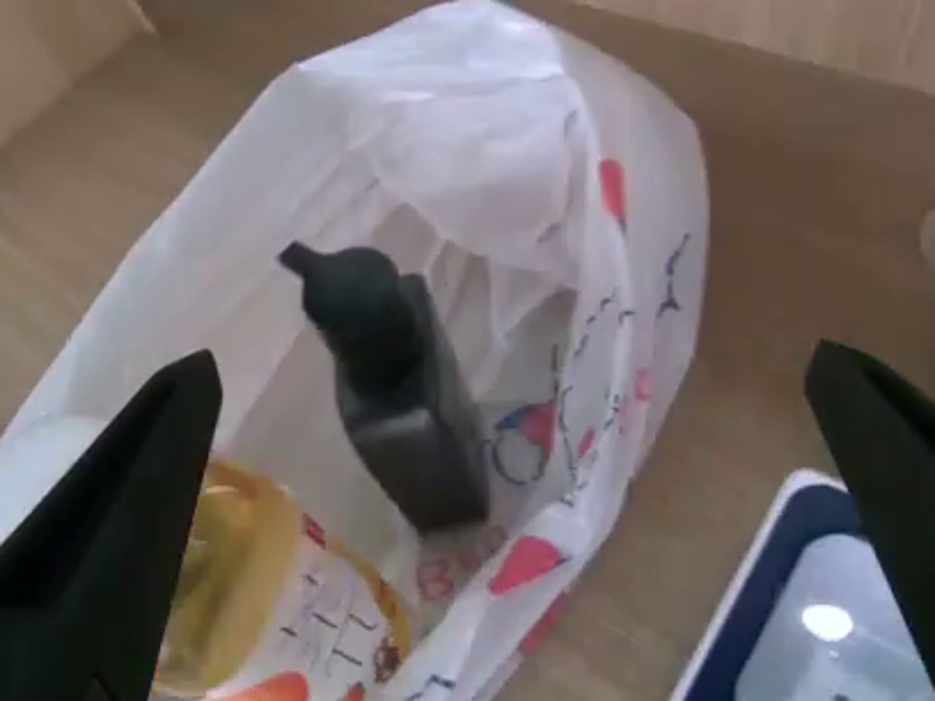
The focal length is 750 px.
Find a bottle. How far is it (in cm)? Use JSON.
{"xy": [411, 415], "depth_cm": 24.2}
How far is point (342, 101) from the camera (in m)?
0.322
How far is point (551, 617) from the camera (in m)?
0.284
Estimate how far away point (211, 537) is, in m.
0.178
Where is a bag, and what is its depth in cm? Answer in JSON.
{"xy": [461, 145], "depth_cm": 32.4}
